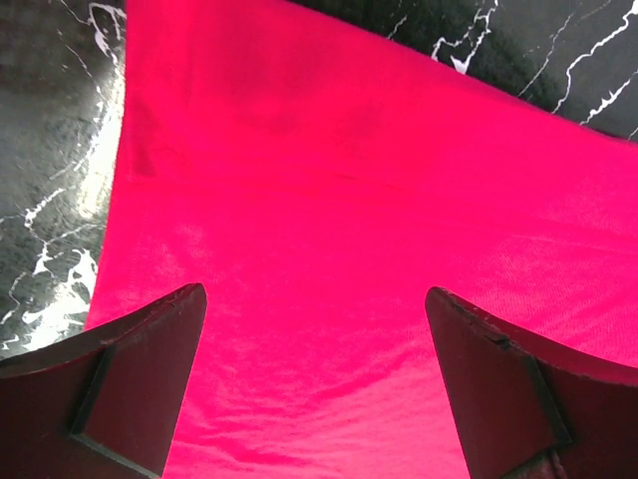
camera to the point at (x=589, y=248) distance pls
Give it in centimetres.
22.1 cm
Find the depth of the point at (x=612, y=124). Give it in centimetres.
18.2 cm
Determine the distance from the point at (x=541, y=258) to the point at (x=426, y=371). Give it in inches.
4.1 in
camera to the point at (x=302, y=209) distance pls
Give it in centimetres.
18.5 cm
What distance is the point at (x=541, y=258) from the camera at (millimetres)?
220 mm
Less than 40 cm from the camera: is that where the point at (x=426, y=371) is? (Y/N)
Y
